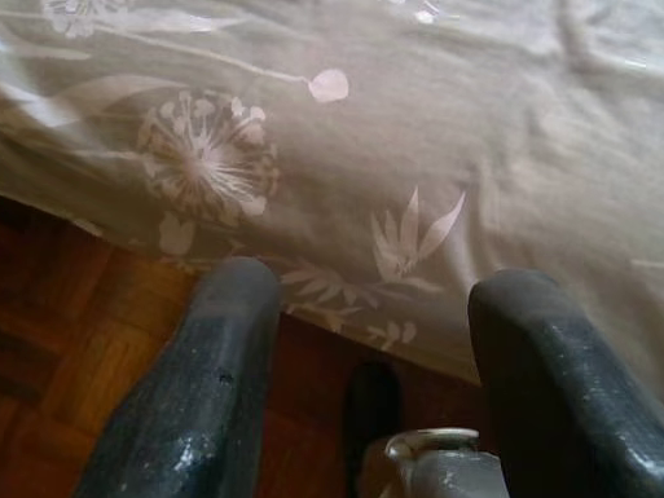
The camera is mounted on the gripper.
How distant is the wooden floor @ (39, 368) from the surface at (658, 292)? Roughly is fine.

The direct distance between the surface at (658, 292) and the wooden floor @ (39, 368) works out to 78 cm.

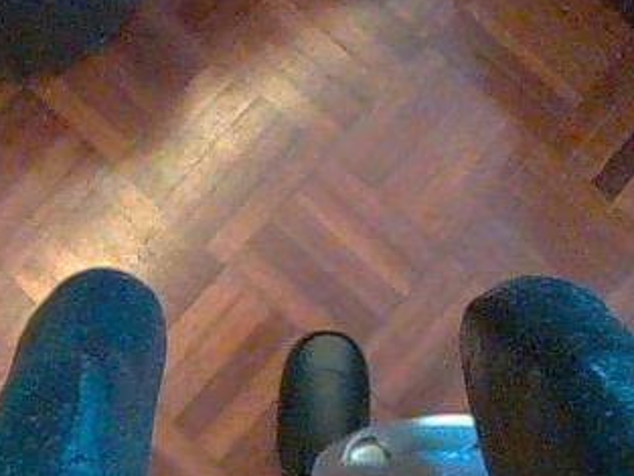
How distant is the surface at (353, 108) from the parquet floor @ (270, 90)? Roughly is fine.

The direct distance between the parquet floor @ (270, 90) and the surface at (353, 108) works out to 7 cm.

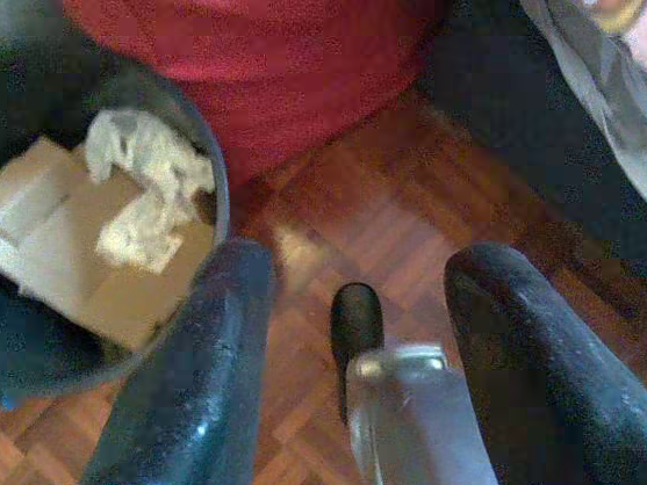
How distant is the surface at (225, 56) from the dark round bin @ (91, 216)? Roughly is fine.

The direct distance between the dark round bin @ (91, 216) and the surface at (225, 56) works out to 24 cm.

